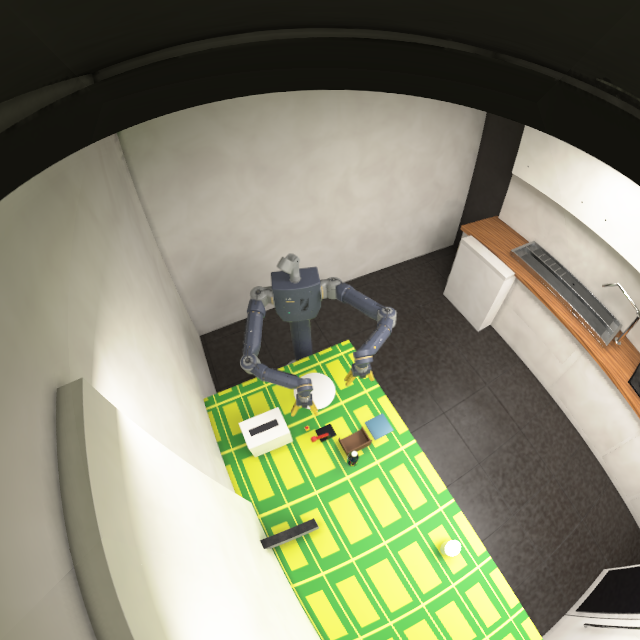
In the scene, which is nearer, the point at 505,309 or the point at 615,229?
the point at 615,229

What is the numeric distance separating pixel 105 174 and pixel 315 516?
84.39 inches

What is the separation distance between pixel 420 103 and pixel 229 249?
2.32 m

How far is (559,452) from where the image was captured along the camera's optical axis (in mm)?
2378

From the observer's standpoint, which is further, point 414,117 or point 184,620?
point 414,117

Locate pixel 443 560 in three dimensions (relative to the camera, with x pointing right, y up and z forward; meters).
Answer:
(0.706, -1.375, 1.379)

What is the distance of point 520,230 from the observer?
10.206 ft

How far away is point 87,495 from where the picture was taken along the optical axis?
34.1cm

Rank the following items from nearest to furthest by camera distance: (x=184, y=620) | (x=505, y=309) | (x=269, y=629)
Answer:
(x=184, y=620)
(x=269, y=629)
(x=505, y=309)

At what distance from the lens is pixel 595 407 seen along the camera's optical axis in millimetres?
2221

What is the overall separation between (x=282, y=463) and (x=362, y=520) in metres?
0.59

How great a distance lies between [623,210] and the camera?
164.6 centimetres

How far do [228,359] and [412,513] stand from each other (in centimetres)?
232.2

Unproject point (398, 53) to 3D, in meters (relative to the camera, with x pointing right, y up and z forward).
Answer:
(0.017, 0.059, 0.052)

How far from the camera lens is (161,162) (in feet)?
6.45

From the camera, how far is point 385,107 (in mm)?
2403

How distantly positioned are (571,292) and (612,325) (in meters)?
0.57

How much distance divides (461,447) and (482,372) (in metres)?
0.88

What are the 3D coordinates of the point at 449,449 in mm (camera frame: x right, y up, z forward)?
(1155, -1155, 2546)

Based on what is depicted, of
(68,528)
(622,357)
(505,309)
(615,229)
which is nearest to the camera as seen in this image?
(68,528)

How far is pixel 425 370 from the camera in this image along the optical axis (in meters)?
3.08

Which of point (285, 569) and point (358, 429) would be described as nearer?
point (285, 569)

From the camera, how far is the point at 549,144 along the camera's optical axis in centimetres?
205.0
